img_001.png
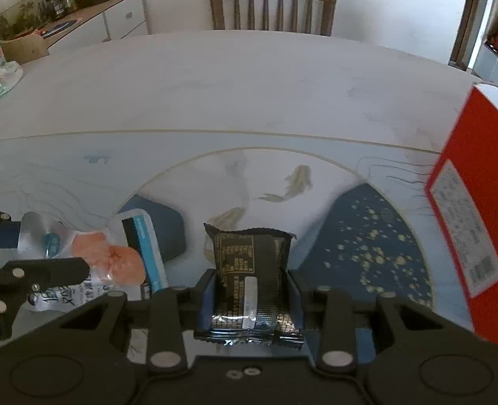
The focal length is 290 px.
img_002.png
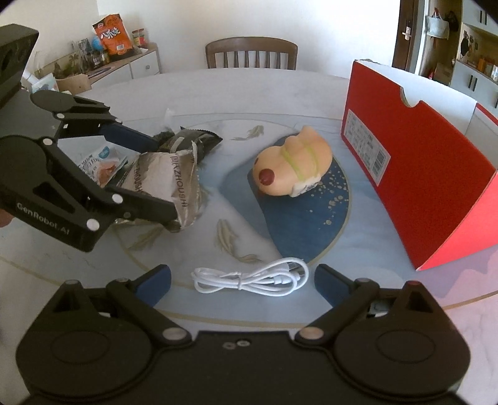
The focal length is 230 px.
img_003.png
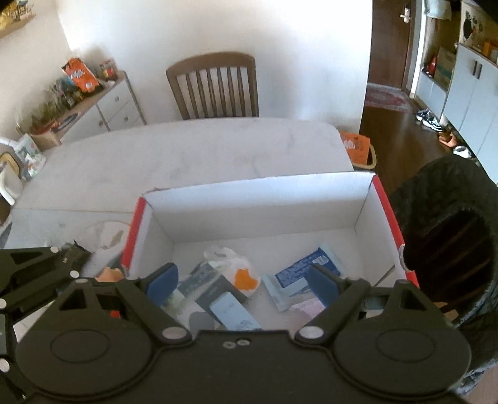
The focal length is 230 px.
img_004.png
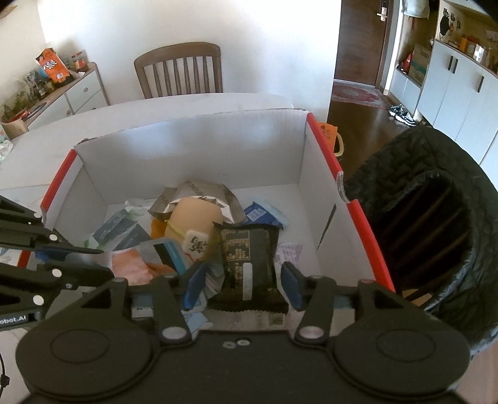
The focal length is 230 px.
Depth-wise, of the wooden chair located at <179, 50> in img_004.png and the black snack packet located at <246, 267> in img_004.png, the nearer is the black snack packet.
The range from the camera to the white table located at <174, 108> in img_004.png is 461 millimetres.
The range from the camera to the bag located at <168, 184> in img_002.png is 166 millimetres.
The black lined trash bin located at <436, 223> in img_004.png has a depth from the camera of 348 millimetres.
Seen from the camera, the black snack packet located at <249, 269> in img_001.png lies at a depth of 128 millimetres.
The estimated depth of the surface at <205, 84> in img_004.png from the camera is 961 millimetres.
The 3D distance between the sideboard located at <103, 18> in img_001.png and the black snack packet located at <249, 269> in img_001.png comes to 871 millimetres.
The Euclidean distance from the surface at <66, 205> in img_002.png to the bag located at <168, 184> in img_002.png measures 78 millimetres.
